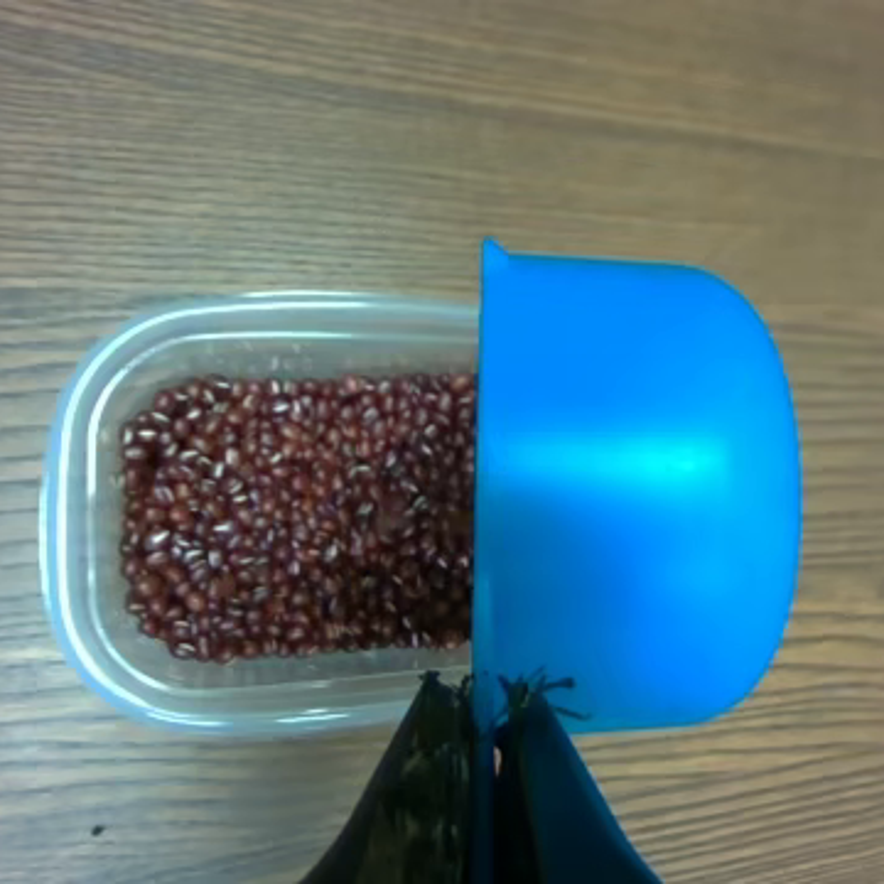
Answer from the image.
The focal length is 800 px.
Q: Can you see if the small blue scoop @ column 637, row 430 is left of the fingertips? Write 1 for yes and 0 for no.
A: 0
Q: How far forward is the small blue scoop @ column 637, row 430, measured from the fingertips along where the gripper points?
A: 26 millimeters.
